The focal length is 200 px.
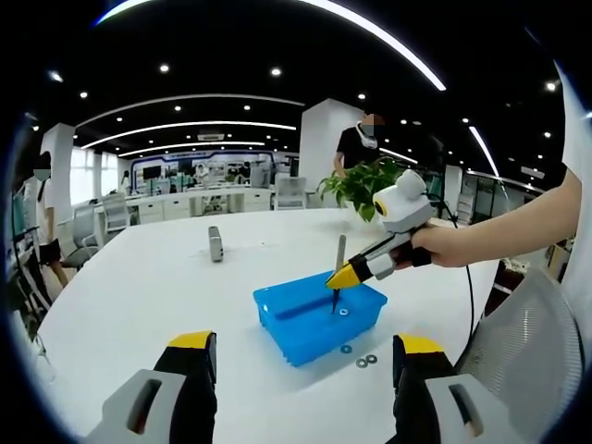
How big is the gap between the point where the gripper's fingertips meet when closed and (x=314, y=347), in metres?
0.112

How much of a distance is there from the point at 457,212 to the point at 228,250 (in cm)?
598.5

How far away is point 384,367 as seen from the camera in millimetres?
200

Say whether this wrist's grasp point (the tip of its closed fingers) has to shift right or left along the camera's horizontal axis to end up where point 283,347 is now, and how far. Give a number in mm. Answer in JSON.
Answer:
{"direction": "left", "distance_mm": 32}

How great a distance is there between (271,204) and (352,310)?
8.790ft

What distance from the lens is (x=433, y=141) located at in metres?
1.438

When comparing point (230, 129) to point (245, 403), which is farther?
point (230, 129)

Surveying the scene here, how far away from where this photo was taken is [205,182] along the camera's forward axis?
4.302 metres

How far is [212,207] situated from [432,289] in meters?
4.128

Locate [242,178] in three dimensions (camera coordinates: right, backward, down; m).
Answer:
(-1.669, -4.671, -1.624)

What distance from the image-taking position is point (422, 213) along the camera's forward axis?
0.732 ft

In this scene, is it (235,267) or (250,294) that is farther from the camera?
(235,267)

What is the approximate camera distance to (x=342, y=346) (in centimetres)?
24.1

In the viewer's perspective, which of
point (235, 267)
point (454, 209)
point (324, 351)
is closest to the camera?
point (324, 351)

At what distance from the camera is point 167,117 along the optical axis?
296.5cm

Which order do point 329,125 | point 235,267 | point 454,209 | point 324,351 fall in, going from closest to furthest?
point 324,351 → point 235,267 → point 329,125 → point 454,209

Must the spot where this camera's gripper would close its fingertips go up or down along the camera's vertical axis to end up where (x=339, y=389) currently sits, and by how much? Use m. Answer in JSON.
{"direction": "down", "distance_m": 0.110}

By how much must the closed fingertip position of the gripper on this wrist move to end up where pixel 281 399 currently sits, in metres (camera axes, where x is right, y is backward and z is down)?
(-0.031, -0.043, 0.112)

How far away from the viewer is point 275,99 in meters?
2.913

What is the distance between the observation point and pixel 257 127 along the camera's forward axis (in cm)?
443.3

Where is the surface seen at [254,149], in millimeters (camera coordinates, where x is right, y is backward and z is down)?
(-1411, -4698, -2454)

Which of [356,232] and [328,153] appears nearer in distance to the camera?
[356,232]

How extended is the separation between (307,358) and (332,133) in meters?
3.217

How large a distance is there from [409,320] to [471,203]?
5.858 metres

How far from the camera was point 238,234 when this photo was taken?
703 mm

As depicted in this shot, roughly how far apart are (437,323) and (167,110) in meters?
4.930

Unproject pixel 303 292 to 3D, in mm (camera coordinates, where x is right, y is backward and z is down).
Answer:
(-6, -316, 86)
